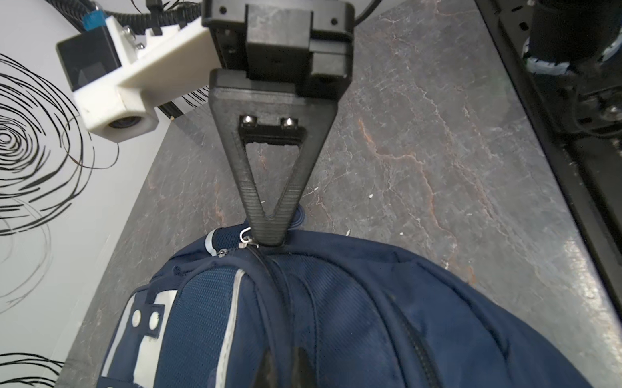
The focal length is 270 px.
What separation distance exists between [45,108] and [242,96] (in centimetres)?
64.8

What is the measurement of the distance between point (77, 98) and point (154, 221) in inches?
17.73

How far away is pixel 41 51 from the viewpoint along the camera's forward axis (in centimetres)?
51.9

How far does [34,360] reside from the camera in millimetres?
418

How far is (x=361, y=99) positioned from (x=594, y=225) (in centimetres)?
28.7

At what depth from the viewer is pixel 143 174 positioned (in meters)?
0.672

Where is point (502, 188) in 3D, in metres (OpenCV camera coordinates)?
(0.178, -0.004, 0.272)

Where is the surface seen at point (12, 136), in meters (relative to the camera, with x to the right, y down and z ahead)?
(-0.562, -0.103, 0.454)

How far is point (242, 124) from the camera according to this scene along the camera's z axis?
0.138m

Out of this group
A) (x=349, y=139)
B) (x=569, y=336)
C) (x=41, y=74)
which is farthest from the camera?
(x=41, y=74)

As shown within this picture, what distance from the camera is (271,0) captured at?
0.367 feet

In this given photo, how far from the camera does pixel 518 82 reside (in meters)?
0.321

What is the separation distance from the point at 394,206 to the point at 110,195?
0.631 metres

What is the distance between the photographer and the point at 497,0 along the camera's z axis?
0.398 meters

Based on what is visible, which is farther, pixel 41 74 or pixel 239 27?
pixel 41 74

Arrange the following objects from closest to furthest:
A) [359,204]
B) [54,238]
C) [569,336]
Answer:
[569,336] < [359,204] < [54,238]

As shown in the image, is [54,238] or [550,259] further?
[54,238]

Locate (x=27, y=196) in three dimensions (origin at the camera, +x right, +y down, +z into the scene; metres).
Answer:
(-0.540, 0.004, 0.456)

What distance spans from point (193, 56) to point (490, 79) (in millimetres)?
340

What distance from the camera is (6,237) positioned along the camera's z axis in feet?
1.380

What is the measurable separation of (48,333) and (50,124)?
389mm

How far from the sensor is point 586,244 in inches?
8.99
